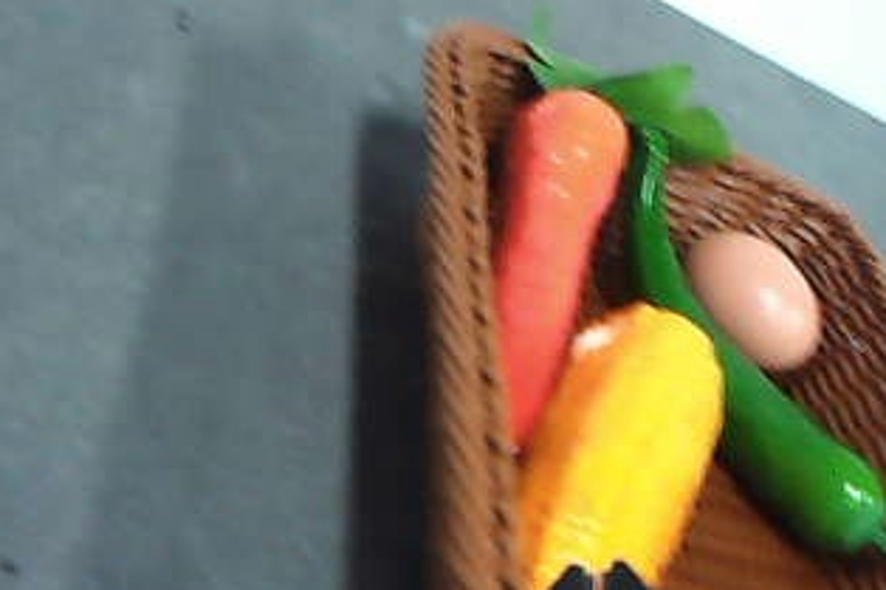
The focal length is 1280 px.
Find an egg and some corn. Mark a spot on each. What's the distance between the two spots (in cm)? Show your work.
Egg: at (754, 297), depth ≈ 45.9 cm
Corn: at (622, 444), depth ≈ 31.9 cm
Gap in the image plane ≈ 6.1 cm
Depth gap = 45.9 - 31.9 = 14.0 cm
Distance = √(gap in the image plane² + depth gap²) = √(6.1² + 14.0²) = 15.3 cm
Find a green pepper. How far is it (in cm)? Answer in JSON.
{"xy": [766, 427], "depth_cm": 40.9}
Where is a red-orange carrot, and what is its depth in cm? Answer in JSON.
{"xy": [551, 249], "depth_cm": 38.6}
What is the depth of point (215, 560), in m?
0.300
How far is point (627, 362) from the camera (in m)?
0.351
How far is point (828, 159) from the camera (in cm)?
75.6
